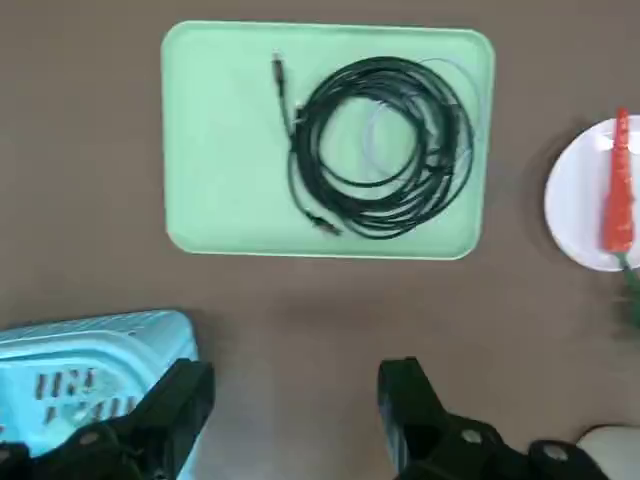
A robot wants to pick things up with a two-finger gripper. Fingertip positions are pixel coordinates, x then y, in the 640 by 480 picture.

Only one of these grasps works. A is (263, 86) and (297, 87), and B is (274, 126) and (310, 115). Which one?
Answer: A

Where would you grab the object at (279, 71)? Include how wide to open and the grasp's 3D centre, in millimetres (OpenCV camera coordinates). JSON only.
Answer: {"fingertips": [[268, 84], [294, 80]], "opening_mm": 31, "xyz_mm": [-48, -187, 446]}

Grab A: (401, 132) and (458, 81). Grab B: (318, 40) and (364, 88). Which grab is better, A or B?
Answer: A

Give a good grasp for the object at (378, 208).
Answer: [[396, 172], [426, 228]]

